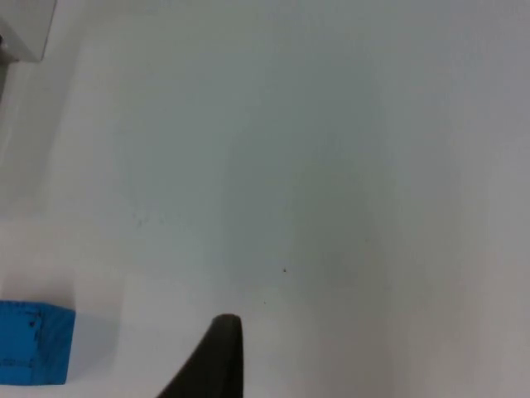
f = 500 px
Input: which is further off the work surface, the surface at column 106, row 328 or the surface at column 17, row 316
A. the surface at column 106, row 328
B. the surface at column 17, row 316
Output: B
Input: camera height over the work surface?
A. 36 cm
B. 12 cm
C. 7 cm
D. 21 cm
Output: A
